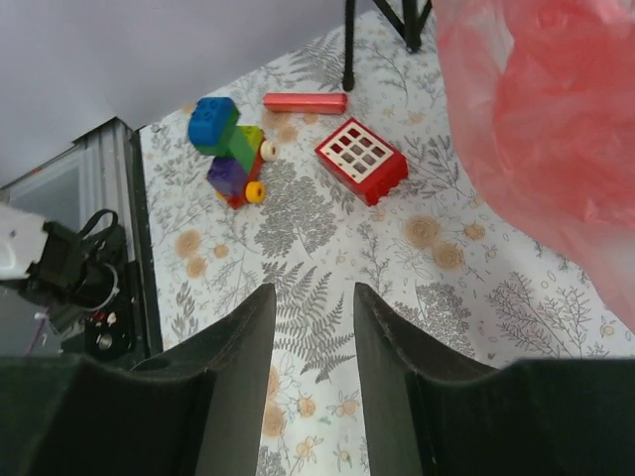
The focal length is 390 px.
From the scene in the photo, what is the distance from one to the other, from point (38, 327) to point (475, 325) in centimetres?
57.6

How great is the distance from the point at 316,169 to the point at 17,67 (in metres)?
0.461

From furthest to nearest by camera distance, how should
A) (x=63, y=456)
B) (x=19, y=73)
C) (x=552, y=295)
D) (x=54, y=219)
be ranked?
1. (x=54, y=219)
2. (x=19, y=73)
3. (x=552, y=295)
4. (x=63, y=456)

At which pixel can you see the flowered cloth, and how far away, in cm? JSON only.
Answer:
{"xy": [317, 213], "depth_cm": 47.9}

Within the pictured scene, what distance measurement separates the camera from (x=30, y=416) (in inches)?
1.22

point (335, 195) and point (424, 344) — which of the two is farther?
point (335, 195)

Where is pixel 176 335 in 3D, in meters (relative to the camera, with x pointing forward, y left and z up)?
(0.472, 0.172, -0.114)

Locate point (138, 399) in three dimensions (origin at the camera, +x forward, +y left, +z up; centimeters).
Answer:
(4.5, 2.1, -1.8)

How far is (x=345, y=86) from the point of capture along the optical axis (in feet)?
1.769

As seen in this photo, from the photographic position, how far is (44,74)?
0.576 m

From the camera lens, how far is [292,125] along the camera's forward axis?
55.2 centimetres

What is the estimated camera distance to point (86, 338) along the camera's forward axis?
0.506 metres

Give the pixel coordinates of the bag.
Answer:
(536, 119)

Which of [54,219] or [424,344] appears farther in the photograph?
[54,219]

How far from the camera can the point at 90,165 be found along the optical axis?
0.661m

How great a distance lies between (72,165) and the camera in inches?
26.59

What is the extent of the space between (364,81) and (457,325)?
354 millimetres

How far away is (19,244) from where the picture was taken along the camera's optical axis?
1.250 feet

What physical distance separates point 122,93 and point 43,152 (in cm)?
18.8
